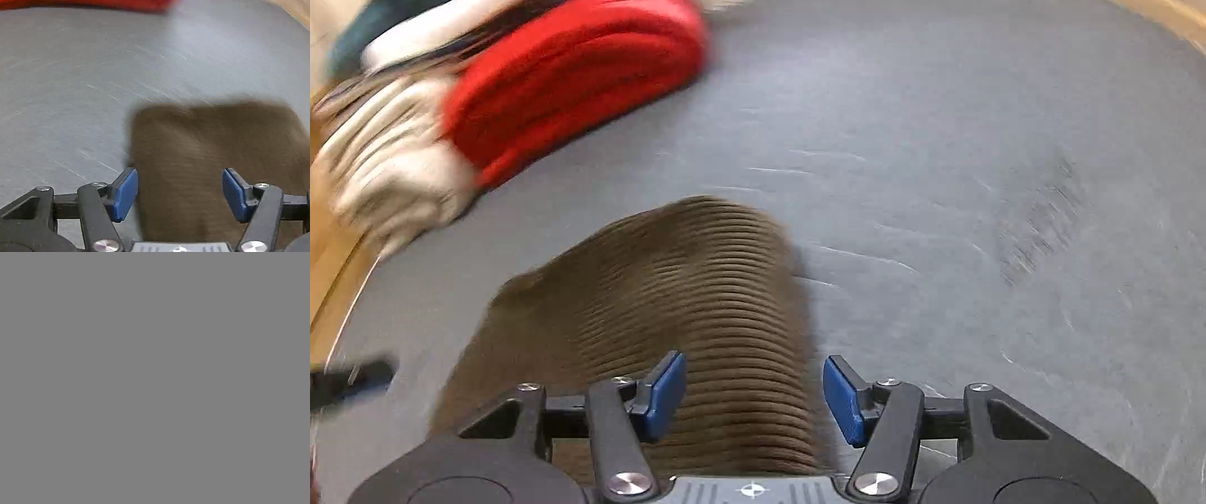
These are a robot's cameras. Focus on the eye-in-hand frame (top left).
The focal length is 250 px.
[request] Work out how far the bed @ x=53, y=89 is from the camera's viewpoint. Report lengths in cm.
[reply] 40.0
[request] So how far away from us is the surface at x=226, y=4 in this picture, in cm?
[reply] 97.8
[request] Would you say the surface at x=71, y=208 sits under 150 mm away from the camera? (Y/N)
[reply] Y
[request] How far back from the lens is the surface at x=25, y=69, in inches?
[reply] 16.6
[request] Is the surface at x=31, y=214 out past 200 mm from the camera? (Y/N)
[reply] N
